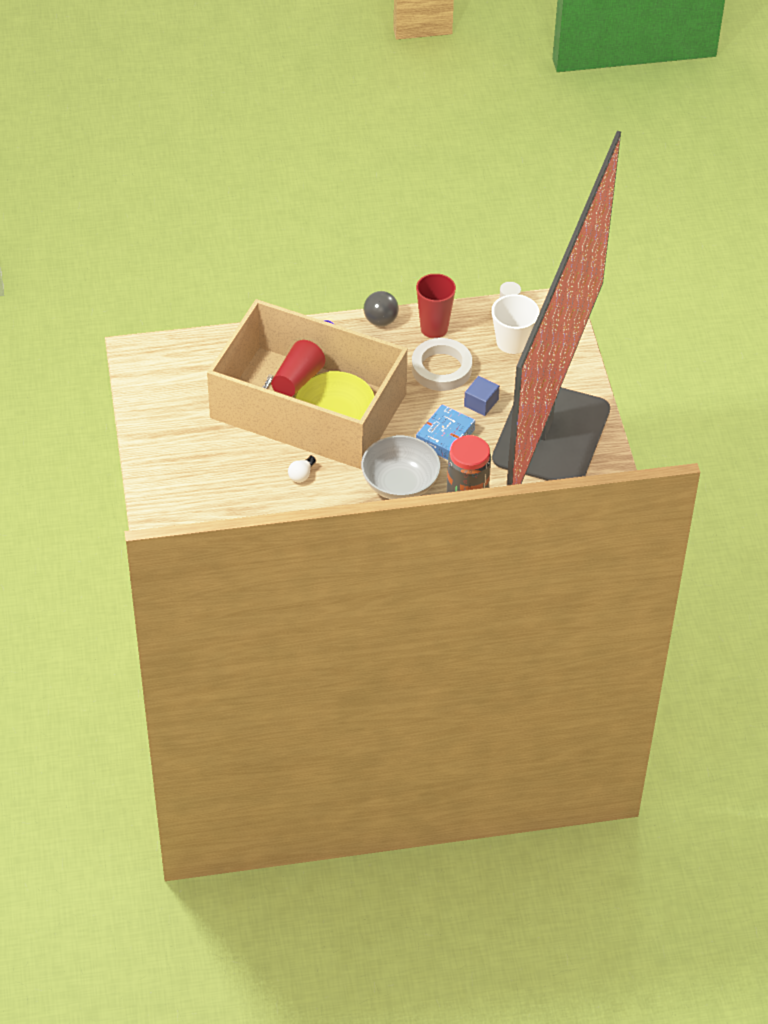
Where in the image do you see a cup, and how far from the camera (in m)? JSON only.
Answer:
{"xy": [435, 304], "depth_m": 4.263}

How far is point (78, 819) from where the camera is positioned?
4.516 m

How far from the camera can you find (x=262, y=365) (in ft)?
14.085

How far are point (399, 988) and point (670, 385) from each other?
1639 millimetres

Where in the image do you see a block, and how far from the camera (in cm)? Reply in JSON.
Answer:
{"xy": [481, 395], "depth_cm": 420.1}

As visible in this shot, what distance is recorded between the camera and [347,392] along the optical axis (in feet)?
13.907

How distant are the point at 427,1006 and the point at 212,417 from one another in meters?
1.144

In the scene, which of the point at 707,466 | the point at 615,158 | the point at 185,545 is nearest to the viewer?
the point at 185,545

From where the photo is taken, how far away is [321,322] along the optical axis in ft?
13.788

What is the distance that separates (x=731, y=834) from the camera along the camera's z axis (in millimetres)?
4514

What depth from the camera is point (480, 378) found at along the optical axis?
422.8 centimetres

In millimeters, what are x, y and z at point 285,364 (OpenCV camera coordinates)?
(-176, -263, 4168)

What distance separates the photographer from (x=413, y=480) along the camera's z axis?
13.512ft

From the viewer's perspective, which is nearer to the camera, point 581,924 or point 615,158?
point 615,158

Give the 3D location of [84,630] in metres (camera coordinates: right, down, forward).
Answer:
(-0.617, 0.244, 4.807)

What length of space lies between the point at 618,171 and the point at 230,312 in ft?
3.460

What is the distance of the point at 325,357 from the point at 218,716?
69.7cm

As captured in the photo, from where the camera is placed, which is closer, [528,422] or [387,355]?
[528,422]

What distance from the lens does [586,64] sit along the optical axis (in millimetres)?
5954
